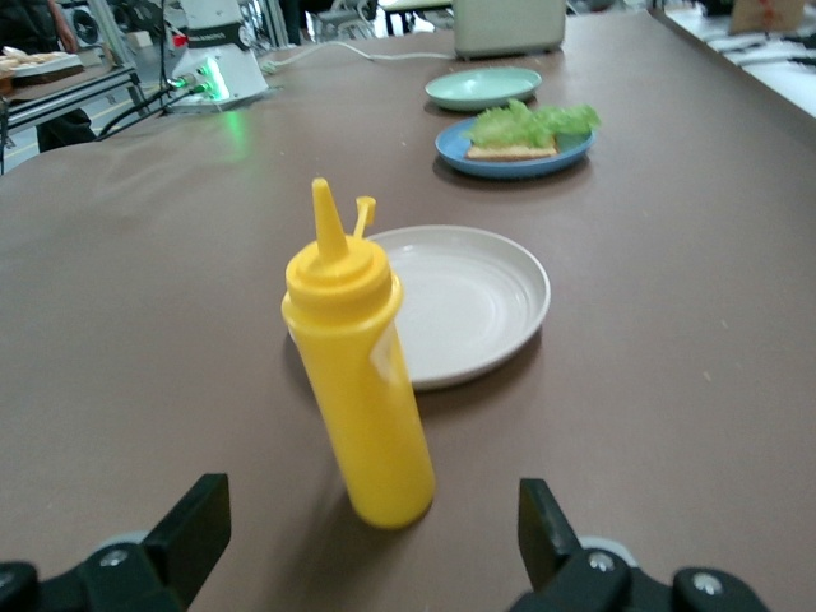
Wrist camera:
Only counting the approach direction, the yellow mustard bottle at pixel [341, 305] is forward of the fingertip plane by 1.4 cm.
For the fingers to point right at the yellow mustard bottle at pixel [341, 305], the wrist-cam view says move up.
To be in line with the yellow mustard bottle at pixel [341, 305], the fingertips should slide 1.3 cm to the left.
